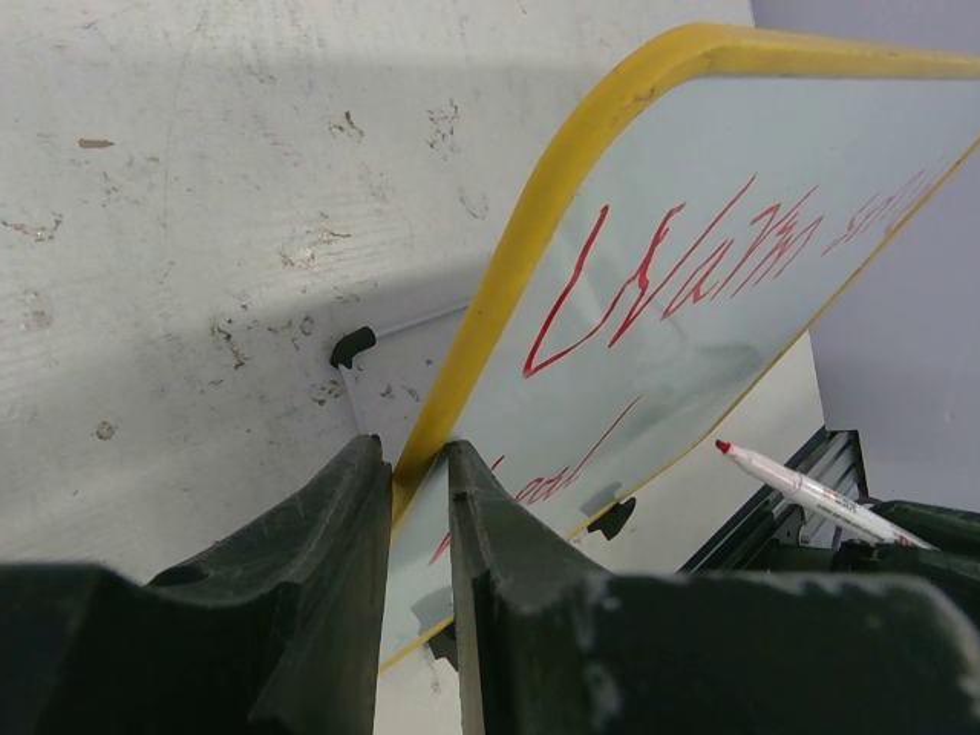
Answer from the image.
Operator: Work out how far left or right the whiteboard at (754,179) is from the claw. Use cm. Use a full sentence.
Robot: Centering the tool tip on the whiteboard calls for a sideways translation of 7.8 cm to the right.
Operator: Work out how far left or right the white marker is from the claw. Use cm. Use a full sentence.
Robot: Centering the tool tip on the white marker calls for a sideways translation of 13.7 cm to the right.
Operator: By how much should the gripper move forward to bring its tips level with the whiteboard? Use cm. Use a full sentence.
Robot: The remaining forward travel before the fingers are even with the whiteboard is 5.1 cm.
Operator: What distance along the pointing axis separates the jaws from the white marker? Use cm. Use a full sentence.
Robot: The fingertips would draw even with the white marker after a forward move of 3.8 cm.
